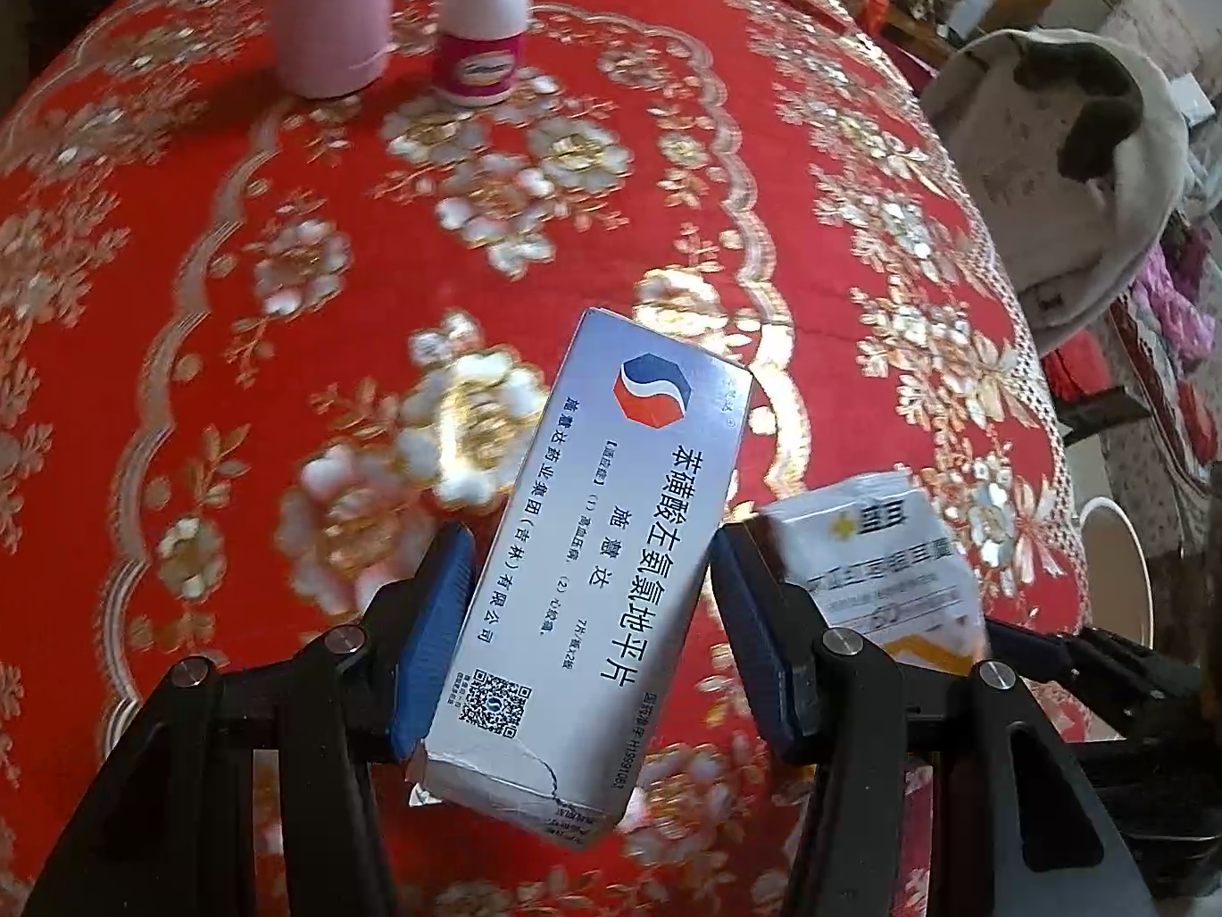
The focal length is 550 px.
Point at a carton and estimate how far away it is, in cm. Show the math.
Location: (582, 604)
Edge pixels: (493, 544), (690, 614)
Size in the image = sqrt((690 - 493)^2 + (614 - 544)^2) = 209 px
True size: about 4.4 cm
Depth = focal length * true size / size in the image = 550 * 4.4 / 209 = 11.6 cm
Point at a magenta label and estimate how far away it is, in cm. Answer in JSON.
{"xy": [468, 65], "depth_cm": 23.7}
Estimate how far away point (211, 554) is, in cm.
15.1
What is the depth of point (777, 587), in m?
0.092
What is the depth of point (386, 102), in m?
0.253
